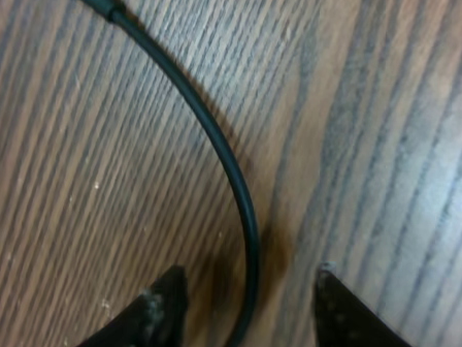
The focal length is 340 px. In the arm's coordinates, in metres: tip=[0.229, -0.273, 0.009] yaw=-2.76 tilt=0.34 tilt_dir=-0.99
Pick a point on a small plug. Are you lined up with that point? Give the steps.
Small plug: at (107, 0)
Spot straight below the gripper: (255, 262)
Offset right in the image ≈ -0.048 m
Offset up in the image ≈ 0.083 m
Image right, in the arm's axes = (cos(yaw), sin(yaw)) = (cos(-2.76), sin(-2.76)) = (-0.928, -0.372)
Image up, in the arm's axes = (-sin(yaw), cos(yaw)) = (0.372, -0.928)
Move = offset right × image right + offset up × image up = -0.048 × (-0.928, -0.372) + 0.083 × (0.372, -0.928) = (0.075, -0.059) m
Target = tip + move = (0.229, -0.273) + (0.075, -0.059) = (0.304, -0.332) m
Distance to move = √(0.075² + (-0.059)²) = 0.095 m
Lined up (within 0.02 m)? 0.095 ≥ 0.02, so no
